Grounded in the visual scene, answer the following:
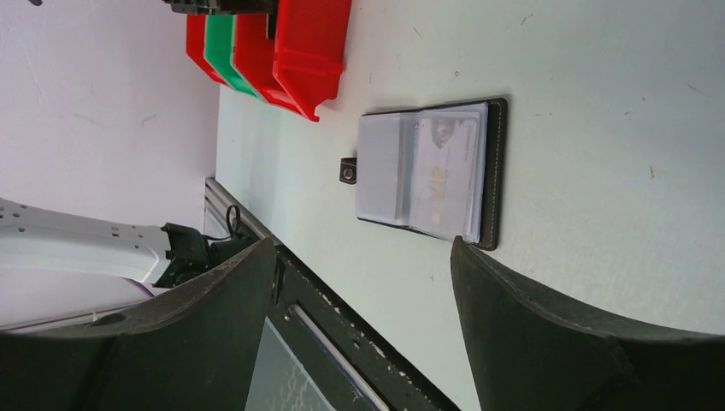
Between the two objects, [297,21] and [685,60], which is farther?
[297,21]

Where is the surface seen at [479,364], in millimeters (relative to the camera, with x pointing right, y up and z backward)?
(35, -49, -113)

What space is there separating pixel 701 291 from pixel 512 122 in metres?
0.134

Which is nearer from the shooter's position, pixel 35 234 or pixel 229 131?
pixel 35 234

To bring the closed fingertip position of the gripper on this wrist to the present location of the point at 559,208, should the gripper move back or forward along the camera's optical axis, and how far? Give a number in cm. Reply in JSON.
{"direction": "forward", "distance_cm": 7.1}

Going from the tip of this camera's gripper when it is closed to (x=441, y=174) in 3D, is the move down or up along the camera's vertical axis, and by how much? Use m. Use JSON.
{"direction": "up", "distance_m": 0.041}

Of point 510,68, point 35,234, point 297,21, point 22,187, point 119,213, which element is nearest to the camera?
point 510,68

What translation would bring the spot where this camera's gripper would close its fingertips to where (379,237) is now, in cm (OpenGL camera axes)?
(1.5, -1.4, -20.8)

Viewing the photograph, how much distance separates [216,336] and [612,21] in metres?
0.237

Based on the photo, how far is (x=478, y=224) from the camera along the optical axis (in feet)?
0.838

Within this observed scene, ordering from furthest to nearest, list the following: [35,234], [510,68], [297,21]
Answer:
1. [35,234]
2. [297,21]
3. [510,68]

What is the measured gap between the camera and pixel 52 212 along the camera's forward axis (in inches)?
15.79

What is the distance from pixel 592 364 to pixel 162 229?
53.3 cm

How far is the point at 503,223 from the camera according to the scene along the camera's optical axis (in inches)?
9.89

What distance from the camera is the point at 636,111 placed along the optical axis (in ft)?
0.616

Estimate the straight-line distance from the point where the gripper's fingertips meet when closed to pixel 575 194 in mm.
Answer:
142

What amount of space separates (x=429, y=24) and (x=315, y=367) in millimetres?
404

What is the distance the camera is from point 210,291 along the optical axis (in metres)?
0.090

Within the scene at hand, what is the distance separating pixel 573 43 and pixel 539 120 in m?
0.046

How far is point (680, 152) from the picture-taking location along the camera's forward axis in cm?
17.5

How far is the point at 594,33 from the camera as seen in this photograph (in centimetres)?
20.1

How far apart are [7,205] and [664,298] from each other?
551mm

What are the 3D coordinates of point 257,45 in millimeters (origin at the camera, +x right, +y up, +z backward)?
(-126, 187, -430)

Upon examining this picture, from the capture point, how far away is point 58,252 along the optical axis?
0.393 m

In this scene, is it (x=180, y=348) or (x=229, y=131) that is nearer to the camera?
(x=180, y=348)

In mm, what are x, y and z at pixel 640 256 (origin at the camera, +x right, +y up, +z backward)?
(143, -26, -189)

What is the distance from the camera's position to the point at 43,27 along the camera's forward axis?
0.577 m
